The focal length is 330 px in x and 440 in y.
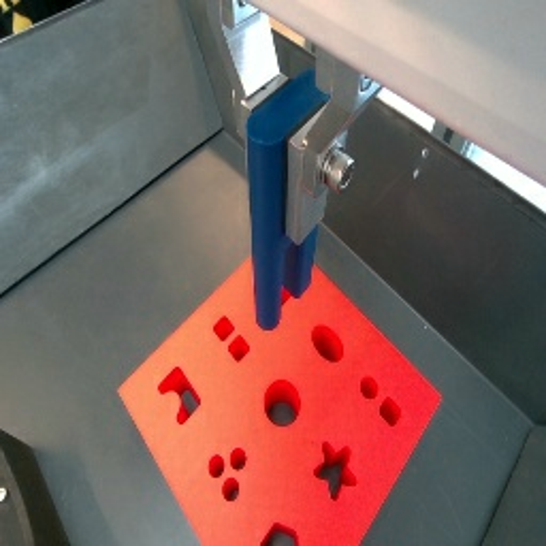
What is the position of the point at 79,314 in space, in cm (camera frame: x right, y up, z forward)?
(-24.1, -4.0, 42.6)

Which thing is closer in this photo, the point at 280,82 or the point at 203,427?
the point at 280,82

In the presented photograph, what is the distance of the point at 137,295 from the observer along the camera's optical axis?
437 millimetres

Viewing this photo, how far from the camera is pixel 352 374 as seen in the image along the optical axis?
1.108ft

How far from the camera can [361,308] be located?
0.427m

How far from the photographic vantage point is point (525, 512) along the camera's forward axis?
0.304 m

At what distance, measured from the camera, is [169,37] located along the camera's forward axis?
0.481 m

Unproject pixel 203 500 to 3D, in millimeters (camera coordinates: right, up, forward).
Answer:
(-55, -149, 288)

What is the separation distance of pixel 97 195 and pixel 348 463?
42.4 cm

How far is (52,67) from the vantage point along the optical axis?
15.68 inches

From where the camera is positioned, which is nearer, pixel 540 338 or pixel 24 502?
pixel 24 502

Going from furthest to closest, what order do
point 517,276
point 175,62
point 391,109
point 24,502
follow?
point 175,62 → point 391,109 → point 517,276 → point 24,502

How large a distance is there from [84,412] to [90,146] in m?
0.264

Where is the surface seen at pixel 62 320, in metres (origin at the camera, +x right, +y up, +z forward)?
(-0.261, -0.046, 0.422)

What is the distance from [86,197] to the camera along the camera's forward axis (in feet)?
1.539

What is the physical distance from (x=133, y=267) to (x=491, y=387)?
0.462 metres

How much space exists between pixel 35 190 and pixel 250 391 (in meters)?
0.343

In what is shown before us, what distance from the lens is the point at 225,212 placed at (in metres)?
0.501

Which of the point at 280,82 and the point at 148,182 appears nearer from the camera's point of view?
the point at 280,82

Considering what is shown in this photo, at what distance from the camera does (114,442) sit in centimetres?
35.7

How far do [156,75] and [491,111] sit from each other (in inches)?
19.96

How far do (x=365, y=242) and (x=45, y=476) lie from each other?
423mm

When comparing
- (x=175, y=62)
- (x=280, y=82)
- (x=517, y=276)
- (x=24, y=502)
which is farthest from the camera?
(x=175, y=62)
